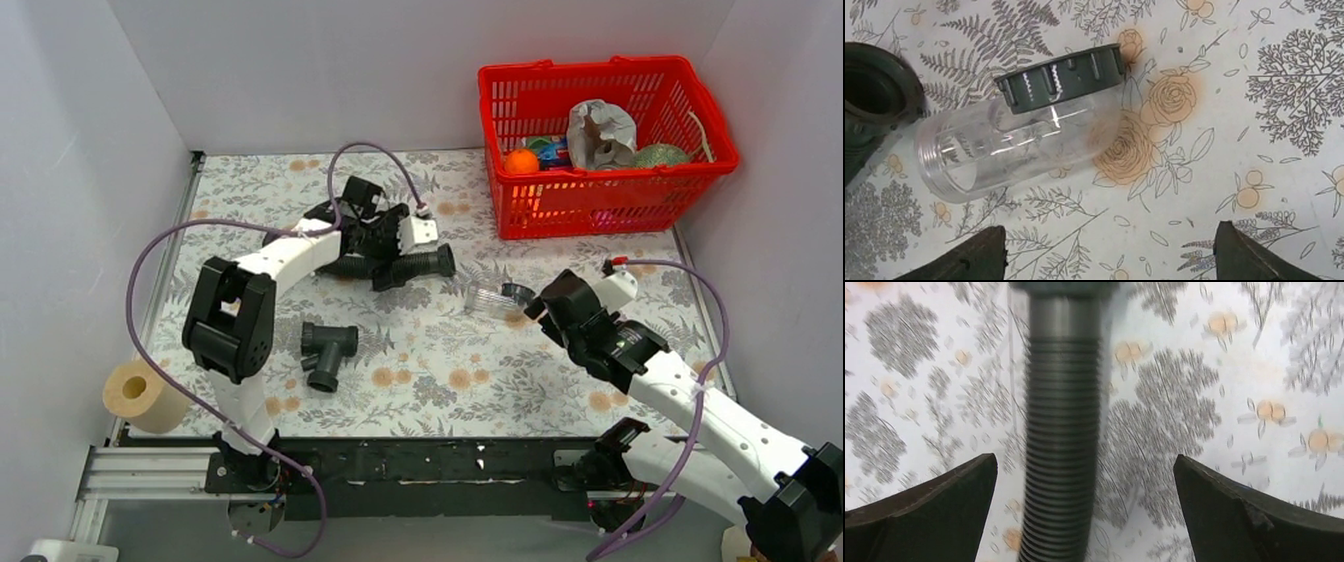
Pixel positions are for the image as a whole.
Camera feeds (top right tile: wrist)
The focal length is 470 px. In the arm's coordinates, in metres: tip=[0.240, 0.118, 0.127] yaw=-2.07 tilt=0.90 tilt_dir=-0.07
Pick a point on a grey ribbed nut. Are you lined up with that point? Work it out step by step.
Grey ribbed nut: pixel (1060, 83)
Going straight down, the gripper lands at: (1215, 198)
Gap right in the image ≈ -0.056 m
Gap up in the image ≈ 0.057 m
Image right, in the arm's axes = (cos(yaw), sin(yaw)) = (cos(-2.07), sin(-2.07)) = (-0.479, -0.878)
Image up, in the arm's axes = (-sin(yaw), cos(yaw)) = (0.878, -0.479)
Move = gap right · image right + gap up · image up = -0.056 · (-0.479, -0.878) + 0.057 · (0.878, -0.479) = (0.077, 0.022) m
Target = tip + move = (0.240, 0.118) + (0.077, 0.022) = (0.317, 0.140) m
Length of the move = √(0.077² + 0.022²) = 0.080 m
Lined up (within 0.02 m)? 0.080 ≥ 0.02, so no
